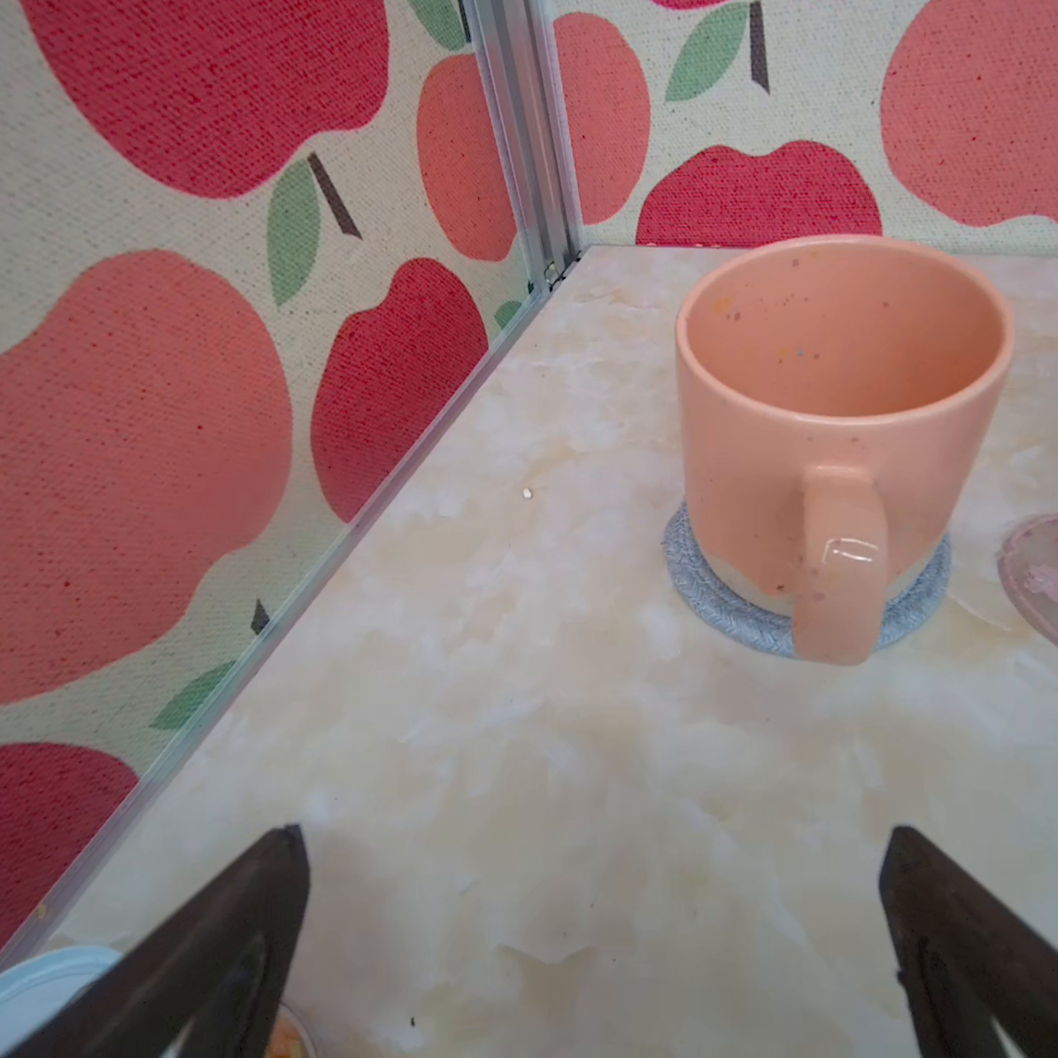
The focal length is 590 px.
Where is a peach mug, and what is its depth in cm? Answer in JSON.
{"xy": [843, 340], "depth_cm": 21.1}
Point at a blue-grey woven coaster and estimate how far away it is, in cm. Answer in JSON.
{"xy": [724, 609], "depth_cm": 22.3}
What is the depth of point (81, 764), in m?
0.251
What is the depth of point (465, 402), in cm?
43.0
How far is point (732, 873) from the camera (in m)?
0.171
